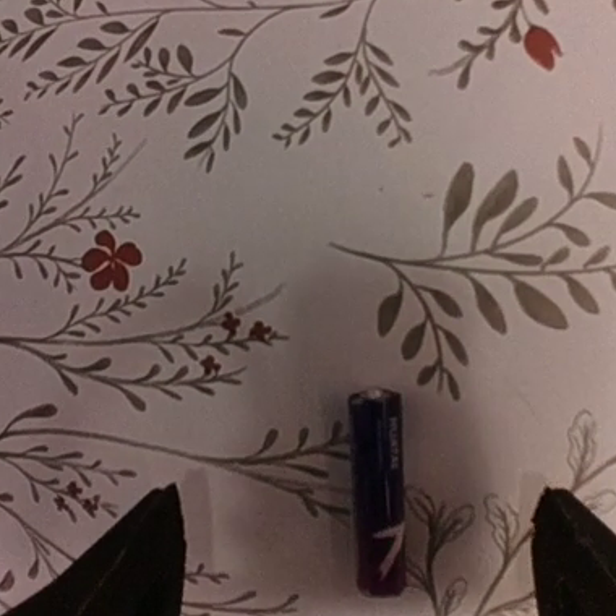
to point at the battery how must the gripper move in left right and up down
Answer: Right 4 mm and up 6 mm.
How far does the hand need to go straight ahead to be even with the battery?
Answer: ~9 mm.
